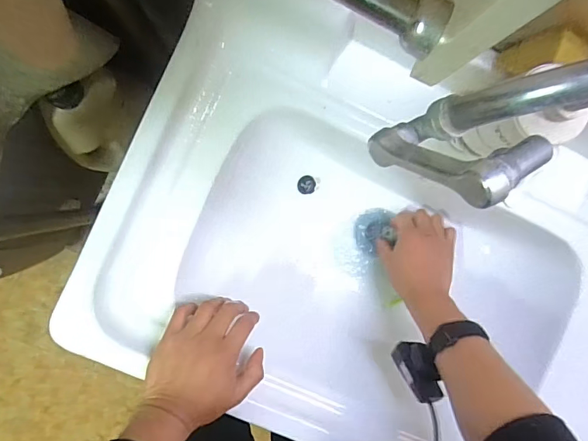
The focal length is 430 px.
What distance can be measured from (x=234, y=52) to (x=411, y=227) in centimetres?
31.4

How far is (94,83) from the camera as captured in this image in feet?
2.535

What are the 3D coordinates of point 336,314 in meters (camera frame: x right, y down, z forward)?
(0.061, 0.136, 0.624)

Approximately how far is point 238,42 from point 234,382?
14.13 inches

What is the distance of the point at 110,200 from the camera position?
0.456 metres

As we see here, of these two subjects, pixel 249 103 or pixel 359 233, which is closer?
pixel 249 103

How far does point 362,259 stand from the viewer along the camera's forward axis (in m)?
0.646

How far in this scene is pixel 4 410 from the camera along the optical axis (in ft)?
4.182

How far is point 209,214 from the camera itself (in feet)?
1.701

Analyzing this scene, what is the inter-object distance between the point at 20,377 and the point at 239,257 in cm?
110.5

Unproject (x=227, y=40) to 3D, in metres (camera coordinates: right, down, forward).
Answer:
(-0.071, -0.192, 0.463)

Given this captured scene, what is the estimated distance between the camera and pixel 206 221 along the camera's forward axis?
0.517 metres

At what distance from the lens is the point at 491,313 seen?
61.8 centimetres

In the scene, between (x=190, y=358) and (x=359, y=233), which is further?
(x=359, y=233)

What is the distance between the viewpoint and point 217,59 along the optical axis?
46.6 cm

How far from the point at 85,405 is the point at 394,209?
116.8 centimetres

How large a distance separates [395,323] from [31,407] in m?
1.196

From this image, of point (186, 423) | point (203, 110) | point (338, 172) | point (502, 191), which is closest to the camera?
point (502, 191)

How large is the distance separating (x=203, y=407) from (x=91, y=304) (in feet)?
0.525

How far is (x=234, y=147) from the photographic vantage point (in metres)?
0.509

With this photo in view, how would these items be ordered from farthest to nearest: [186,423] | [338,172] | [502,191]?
1. [338,172]
2. [186,423]
3. [502,191]

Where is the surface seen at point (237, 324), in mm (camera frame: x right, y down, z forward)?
(-61, 113, 469)

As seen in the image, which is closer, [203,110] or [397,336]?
[203,110]
